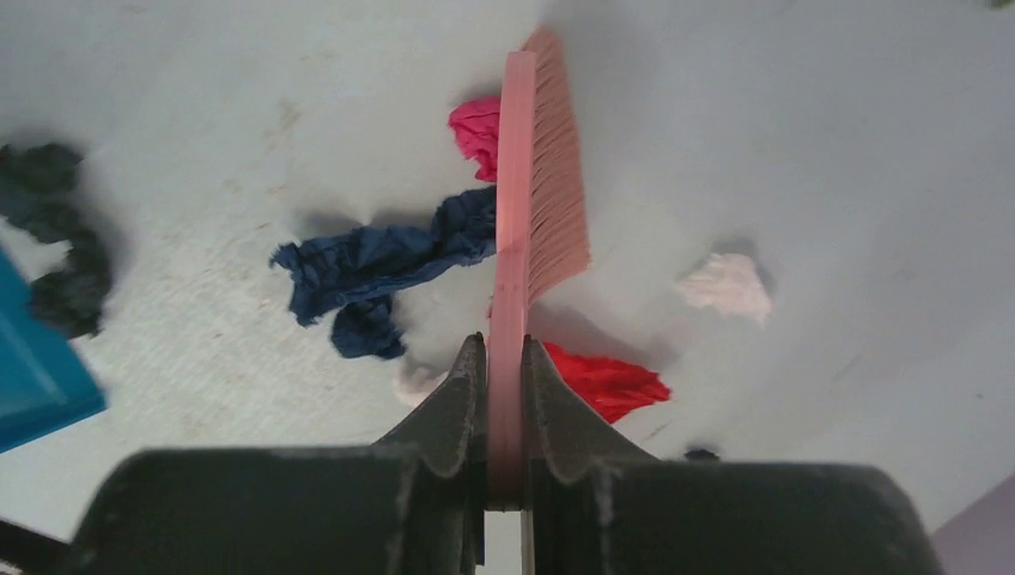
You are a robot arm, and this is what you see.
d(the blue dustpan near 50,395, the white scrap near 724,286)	13.8 inches
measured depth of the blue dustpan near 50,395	9.4 inches
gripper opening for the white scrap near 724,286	1.4 inches
